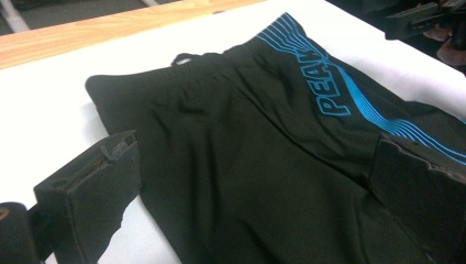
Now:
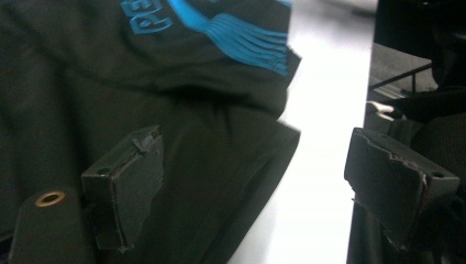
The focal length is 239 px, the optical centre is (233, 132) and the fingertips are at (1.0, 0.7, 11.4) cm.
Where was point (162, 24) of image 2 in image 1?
[342, 110]
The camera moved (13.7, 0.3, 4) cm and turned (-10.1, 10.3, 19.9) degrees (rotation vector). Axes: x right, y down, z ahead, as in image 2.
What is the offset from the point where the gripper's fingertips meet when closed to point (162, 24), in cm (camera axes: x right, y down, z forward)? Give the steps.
Match in image 1: (342, 110)
Lens distortion: small
Without the rotation = (342, 110) rotated by (10.1, -10.3, -19.9) degrees = (277, 41)
Shift in x = 277 - 162 = 115 px
Pixels from centre = 277 - 233 = 44 px
Depth = (focal length * move right - pixels from centre * move ahead) / shift = (239 * 13.7 - 44 * 4) / 115 = (3274.3 - 176) / 115 = 3098.3 / 115 = 26.9 cm
Right of the camera = (x - centre x) * depth / focal length = (162 - 233) * 26.9 / 239 = -8.0 cm
Down from the camera = (y - centre y) * depth / focal length = (24 - 132) * 26.9 / 239 = -12.2 cm
From the fingertips = (right, down, depth) - fingertips = (-8.0, -12.2, 26.9) - (1.0, 0.7, 11.4) = (-9.0, -12.9, 15.5) cm
Between the fingers? no
